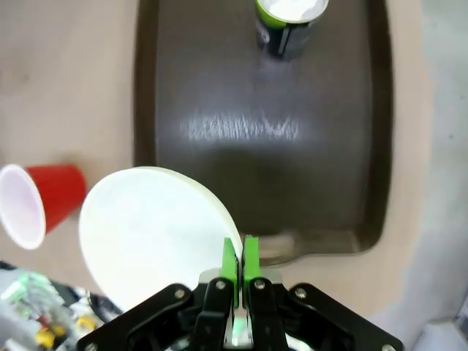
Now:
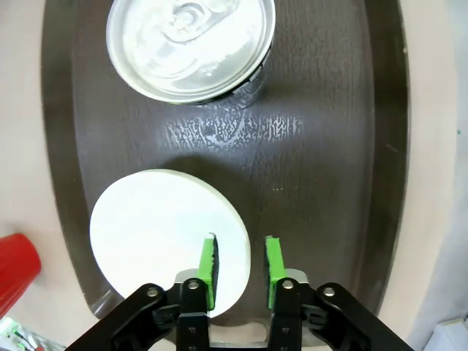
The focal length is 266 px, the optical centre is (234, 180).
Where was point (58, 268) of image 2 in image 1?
hidden
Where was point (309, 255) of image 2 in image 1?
[328, 175]
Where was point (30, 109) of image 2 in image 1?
[109, 55]
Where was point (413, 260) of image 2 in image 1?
[405, 192]
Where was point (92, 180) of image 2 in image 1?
[164, 111]
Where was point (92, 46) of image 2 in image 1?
[177, 13]
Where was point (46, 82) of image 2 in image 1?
[138, 32]
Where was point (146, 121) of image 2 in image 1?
[218, 68]
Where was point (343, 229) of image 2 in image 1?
[352, 156]
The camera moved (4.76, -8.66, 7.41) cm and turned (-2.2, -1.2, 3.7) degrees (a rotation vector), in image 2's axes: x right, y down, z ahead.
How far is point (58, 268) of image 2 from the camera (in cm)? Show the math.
Match in image 1: hidden, so can't triangulate
Estimated depth ≈ 26.0 cm
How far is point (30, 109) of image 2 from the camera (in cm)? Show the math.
Match in image 1: (109, 55)
Lens distortion: too large to triangulate
Estimated depth ≈ 21.2 cm
